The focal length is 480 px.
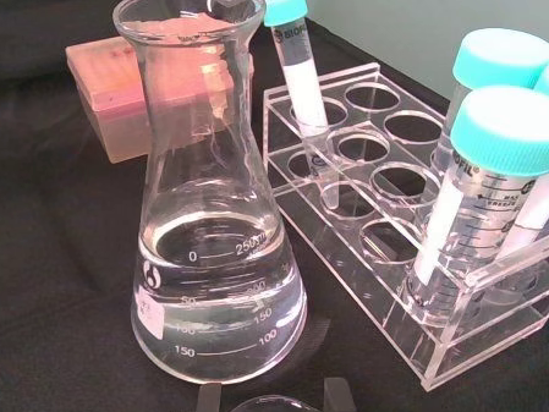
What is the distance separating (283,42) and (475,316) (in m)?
0.152

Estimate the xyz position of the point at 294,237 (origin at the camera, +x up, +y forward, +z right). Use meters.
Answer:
(-0.019, 0.286, 0.011)

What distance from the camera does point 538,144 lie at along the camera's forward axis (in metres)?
0.145

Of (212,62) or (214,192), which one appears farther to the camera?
(214,192)

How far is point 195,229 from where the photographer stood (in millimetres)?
175

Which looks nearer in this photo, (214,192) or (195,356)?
(214,192)

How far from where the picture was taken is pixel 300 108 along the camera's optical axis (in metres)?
0.253

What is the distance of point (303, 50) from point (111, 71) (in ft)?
0.508

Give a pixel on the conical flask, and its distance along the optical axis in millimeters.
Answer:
(213, 246), 178 millimeters

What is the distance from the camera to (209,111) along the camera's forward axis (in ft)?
0.492

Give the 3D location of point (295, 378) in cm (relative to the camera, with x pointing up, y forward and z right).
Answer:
(-7.9, 21.7, 0.9)

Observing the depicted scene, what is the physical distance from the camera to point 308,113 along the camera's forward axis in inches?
9.96

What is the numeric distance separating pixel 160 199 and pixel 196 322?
52mm

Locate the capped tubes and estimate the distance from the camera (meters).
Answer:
[500, 159], 0.150 meters

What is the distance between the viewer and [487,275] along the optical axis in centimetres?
17.2

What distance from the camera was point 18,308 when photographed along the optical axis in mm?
242

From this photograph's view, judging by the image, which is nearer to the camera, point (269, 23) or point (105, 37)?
point (269, 23)

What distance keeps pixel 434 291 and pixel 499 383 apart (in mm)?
61

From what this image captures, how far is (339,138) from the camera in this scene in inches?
10.11
